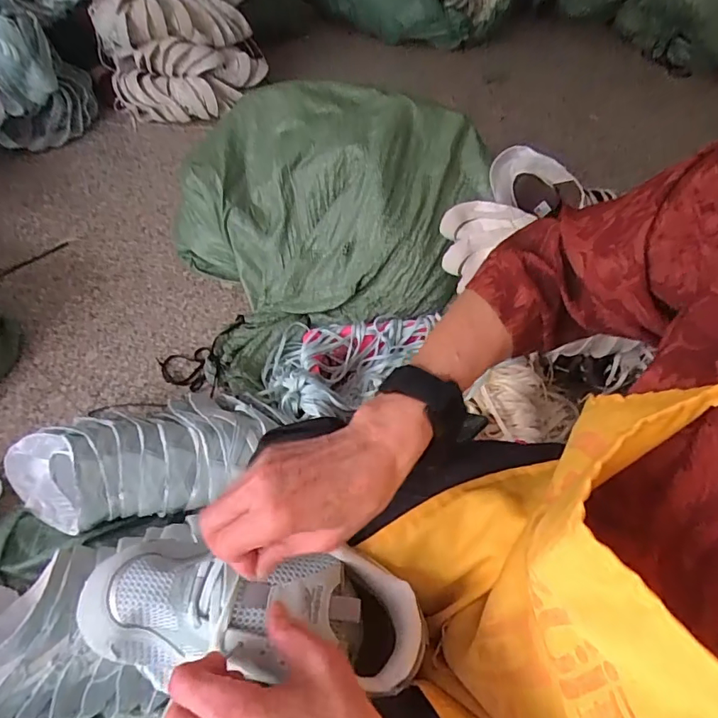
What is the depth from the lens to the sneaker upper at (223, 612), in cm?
35.2
